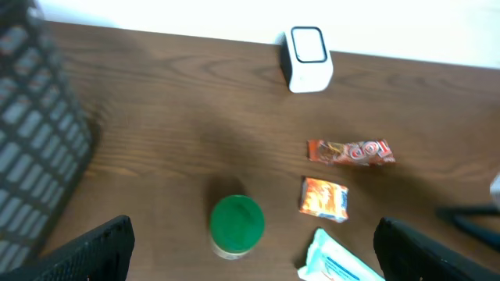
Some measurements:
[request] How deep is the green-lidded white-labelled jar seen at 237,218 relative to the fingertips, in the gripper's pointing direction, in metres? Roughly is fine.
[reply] Close to 0.16 metres.
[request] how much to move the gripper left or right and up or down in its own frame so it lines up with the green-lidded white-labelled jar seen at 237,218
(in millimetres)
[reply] Go 17 millimetres to the left and 144 millimetres down.
